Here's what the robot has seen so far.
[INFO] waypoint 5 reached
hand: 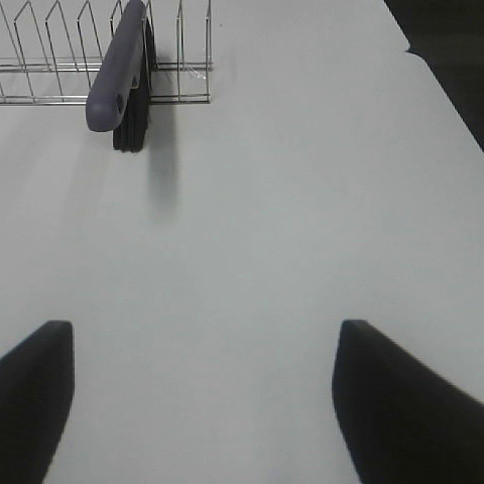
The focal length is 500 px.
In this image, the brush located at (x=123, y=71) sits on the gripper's left.
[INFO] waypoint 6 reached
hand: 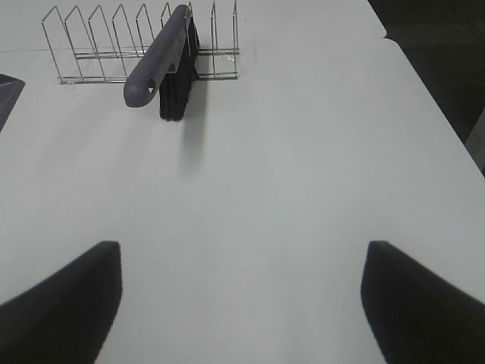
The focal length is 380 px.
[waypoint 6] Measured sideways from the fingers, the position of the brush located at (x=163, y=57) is eight centimetres left.
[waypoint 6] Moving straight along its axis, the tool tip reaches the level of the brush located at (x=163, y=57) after thirty-six centimetres.
